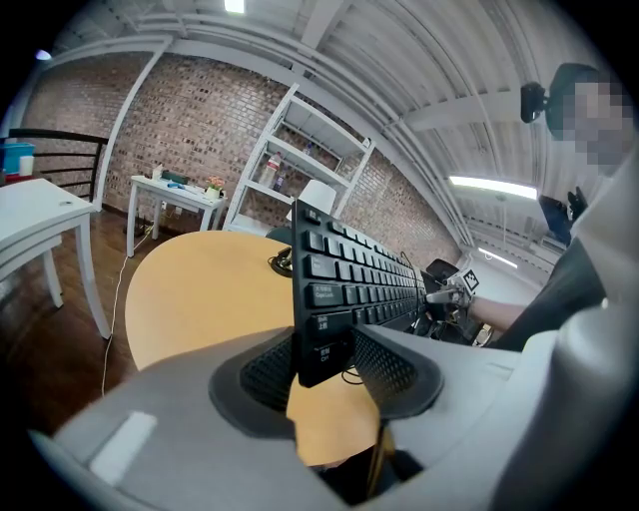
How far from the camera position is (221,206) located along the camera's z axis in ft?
4.97

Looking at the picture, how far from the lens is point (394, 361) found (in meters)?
0.07

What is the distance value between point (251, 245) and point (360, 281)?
71.8 centimetres

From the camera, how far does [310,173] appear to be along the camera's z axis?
1.84m

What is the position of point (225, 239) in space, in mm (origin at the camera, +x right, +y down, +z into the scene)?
(-461, -67, 636)

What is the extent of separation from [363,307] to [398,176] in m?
3.00

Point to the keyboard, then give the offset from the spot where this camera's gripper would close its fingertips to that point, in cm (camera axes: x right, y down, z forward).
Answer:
[349,275], offset (1.5, -3.4, 1.9)

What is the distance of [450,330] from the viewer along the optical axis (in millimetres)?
1368

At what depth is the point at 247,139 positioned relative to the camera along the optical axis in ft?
4.86

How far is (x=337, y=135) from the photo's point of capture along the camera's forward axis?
133.8 centimetres

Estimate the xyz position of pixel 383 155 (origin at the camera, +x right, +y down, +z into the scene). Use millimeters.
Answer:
(1011, -1634, 2148)

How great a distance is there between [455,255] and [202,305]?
6.49 metres

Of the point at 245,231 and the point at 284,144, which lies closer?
the point at 284,144

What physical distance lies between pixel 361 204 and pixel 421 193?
5.032 feet

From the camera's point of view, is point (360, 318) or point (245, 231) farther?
point (245, 231)

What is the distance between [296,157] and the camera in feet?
4.55

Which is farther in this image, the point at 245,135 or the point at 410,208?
the point at 410,208

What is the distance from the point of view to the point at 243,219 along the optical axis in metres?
1.63
